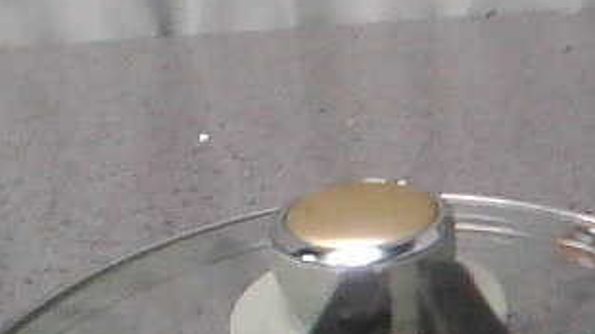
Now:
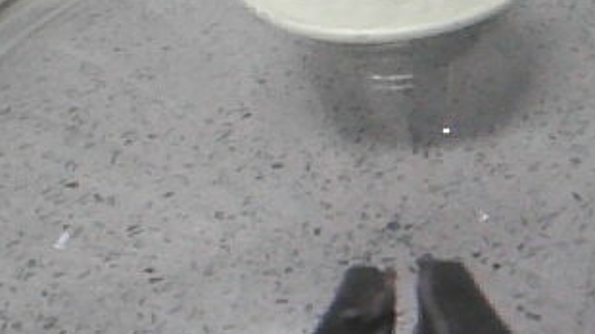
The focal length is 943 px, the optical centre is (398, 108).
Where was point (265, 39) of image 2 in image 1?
out of view
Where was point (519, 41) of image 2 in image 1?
out of view
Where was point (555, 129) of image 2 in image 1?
out of view
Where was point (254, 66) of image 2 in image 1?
out of view
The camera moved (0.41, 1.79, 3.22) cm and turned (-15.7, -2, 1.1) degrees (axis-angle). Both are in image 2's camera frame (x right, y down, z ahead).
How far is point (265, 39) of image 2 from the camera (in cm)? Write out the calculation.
Same point in image 1: out of view, so can't triangulate
Depth ~ 26.5 cm
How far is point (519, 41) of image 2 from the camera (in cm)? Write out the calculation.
Same point in image 1: out of view, so can't triangulate
Depth ~ 25.2 cm
